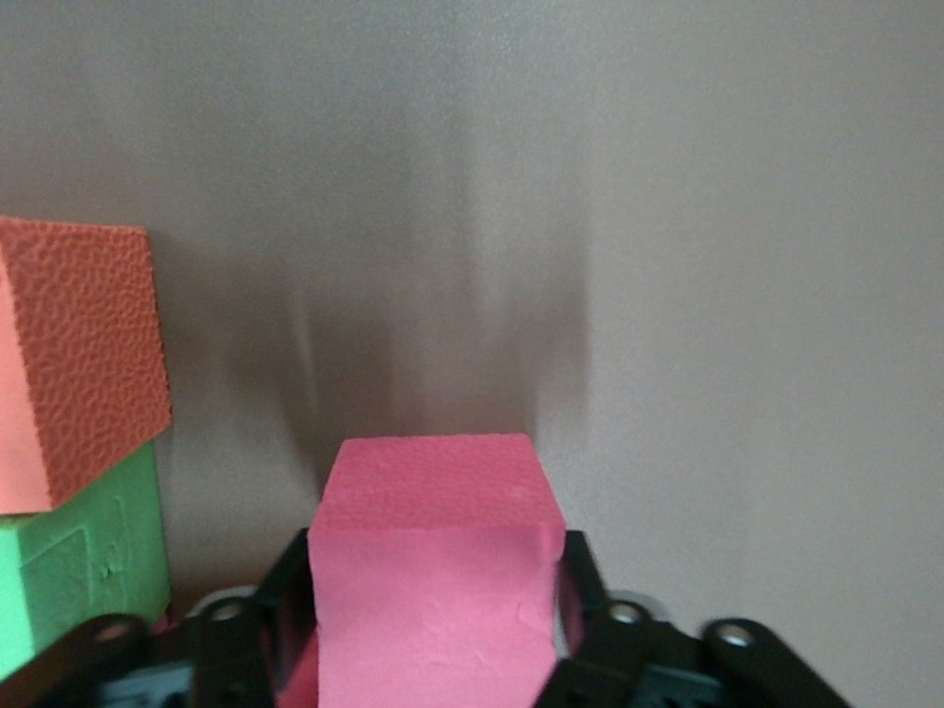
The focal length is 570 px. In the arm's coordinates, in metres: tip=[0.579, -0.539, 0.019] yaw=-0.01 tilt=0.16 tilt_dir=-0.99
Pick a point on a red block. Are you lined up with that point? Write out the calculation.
Red block: pixel (437, 531)
Where the gripper would land: (440, 576)
Offset right in the picture ≈ 0.000 m
Offset up in the picture ≈ 0.031 m
Picture right, in the arm's axes = (cos(yaw), sin(yaw)) = (cos(-0.01), sin(-0.01)) = (1.000, -0.010)
Picture up, in the arm's axes = (-sin(yaw), cos(yaw)) = (0.010, 1.000)
Move = offset right × picture right + offset up × picture up = 0.000 × (1.000, -0.010) + 0.031 × (0.010, 1.000) = (0.000, 0.031) m
New position = tip + move = (0.579, -0.539) + (0.000, 0.031) = (0.579, -0.508) m
Distance to move = √(0.000² + 0.031²) = 0.031 m
Lined up (within 0.02 m)? 0.031 ≥ 0.02, so no
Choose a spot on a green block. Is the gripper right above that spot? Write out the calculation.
Green block: pixel (86, 559)
Where the gripper would land: (440, 576)
Offset right in the picture ≈ -0.089 m
Offset up in the picture ≈ 0.018 m
Picture right, in the arm's axes = (cos(yaw), sin(yaw)) = (cos(-0.01), sin(-0.01)) = (1.000, -0.010)
Picture up, in the arm's axes = (-sin(yaw), cos(yaw)) = (0.010, 1.000)
Move = offset right × picture right + offset up × picture up = -0.089 × (1.000, -0.010) + 0.018 × (0.010, 1.000) = (-0.089, 0.019) m
New position = tip + move = (0.579, -0.539) + (-0.089, 0.019) = (0.490, -0.520) m
Distance to move = √((-0.089)² + 0.019²) = 0.091 m
Lined up (within 0.02 m)? 0.091 ≥ 0.02, so no
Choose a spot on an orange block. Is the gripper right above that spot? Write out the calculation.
Orange block: pixel (83, 376)
Where the gripper would land: (440, 576)
Offset right in the picture ≈ -0.081 m
Offset up in the picture ≈ 0.065 m
Picture right, in the arm's axes = (cos(yaw), sin(yaw)) = (cos(-0.01), sin(-0.01)) = (1.000, -0.010)
Picture up, in the arm's axes = (-sin(yaw), cos(yaw)) = (0.010, 1.000)
Move = offset right × picture right + offset up × picture up = -0.081 × (1.000, -0.010) + 0.065 × (0.010, 1.000) = (-0.080, 0.066) m
New position = tip + move = (0.579, -0.539) + (-0.080, 0.066) = (0.499, -0.473) m
Distance to move = √((-0.080)² + 0.066²) = 0.104 m
Lined up (within 0.02 m)? 0.104 ≥ 0.02, so no
